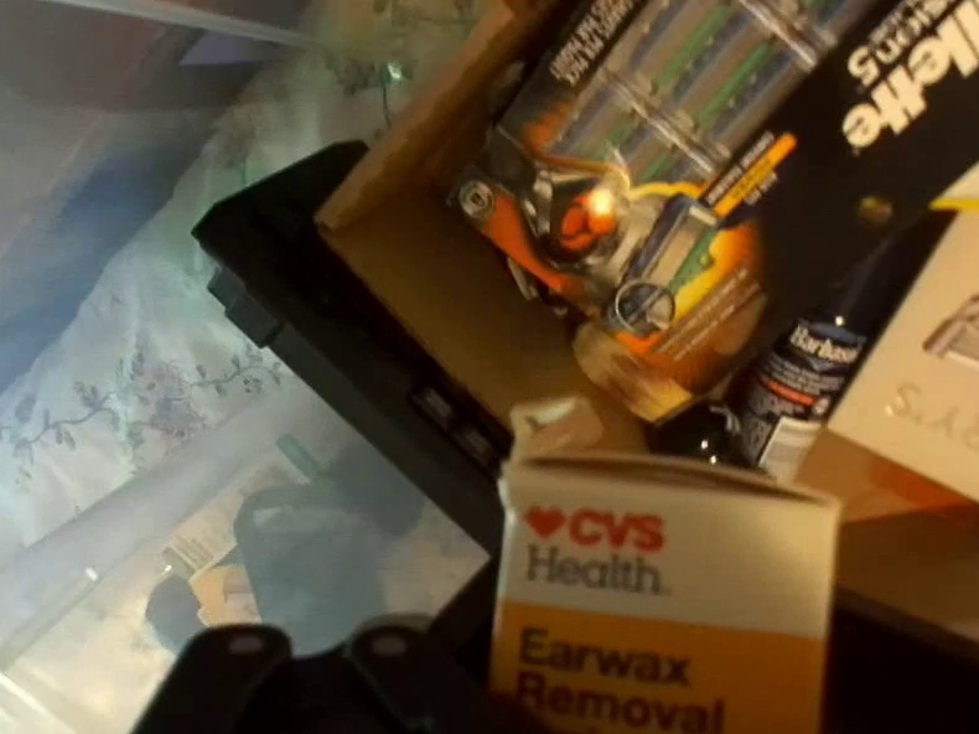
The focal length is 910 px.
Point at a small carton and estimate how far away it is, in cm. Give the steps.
Pixel: (649, 649)
Endpoints: (497, 606), (825, 631)
Apparent span = √((825 - 497)² + (631 - 606)²) = 329 px
Real span ≈ 4.6 cm
Depth = focal length · real span / apparent span = 910 · 4.6 / 329 = 12.7 cm
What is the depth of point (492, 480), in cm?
31.4
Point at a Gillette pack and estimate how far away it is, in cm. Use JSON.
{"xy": [733, 134], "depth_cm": 29.9}
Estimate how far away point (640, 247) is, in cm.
32.6
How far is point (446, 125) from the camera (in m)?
0.318
